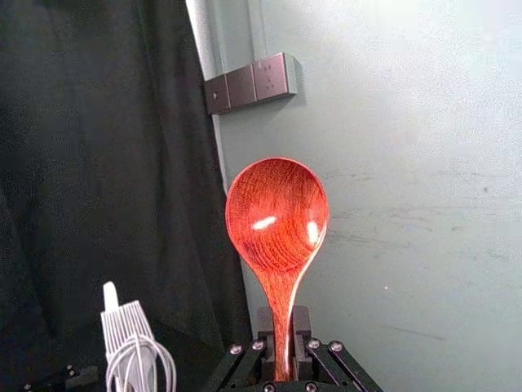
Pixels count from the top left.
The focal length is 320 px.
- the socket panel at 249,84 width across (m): 0.089
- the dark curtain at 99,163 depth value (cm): 76.5
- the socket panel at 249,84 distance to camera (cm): 74.8
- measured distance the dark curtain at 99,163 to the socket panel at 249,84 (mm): 404
